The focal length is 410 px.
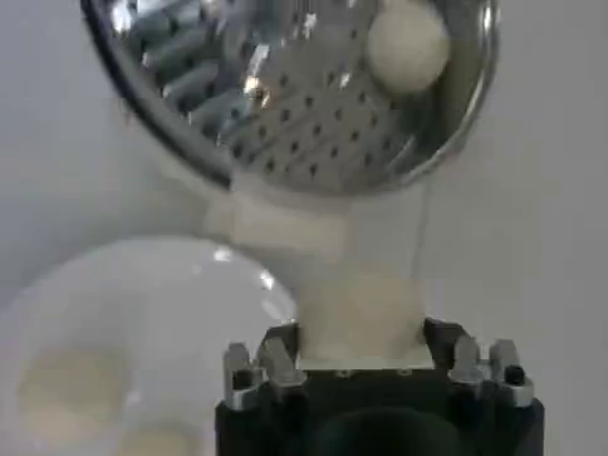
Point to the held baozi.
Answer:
[363,315]

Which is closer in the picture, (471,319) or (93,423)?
(93,423)

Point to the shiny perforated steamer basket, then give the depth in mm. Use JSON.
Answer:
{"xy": [305, 84], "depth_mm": 330}

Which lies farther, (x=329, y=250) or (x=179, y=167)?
(x=329, y=250)

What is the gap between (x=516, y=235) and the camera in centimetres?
60.5

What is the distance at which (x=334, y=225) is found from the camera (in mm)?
497

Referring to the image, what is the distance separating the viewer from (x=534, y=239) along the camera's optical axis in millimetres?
618

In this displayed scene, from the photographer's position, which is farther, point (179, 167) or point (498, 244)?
point (498, 244)

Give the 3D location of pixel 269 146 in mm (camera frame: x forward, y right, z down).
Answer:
(317, -25, -62)

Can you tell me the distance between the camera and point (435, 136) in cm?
33.8

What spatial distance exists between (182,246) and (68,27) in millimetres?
229

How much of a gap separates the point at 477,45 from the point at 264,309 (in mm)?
323

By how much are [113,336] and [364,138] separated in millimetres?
297

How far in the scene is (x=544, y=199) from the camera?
0.628 metres

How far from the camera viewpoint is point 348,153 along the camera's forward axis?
0.344 m

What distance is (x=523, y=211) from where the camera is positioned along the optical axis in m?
0.611

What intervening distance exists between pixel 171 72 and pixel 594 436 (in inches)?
33.41

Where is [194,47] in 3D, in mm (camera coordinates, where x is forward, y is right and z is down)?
(299, -77, -128)

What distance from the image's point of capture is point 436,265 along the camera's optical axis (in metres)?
0.548
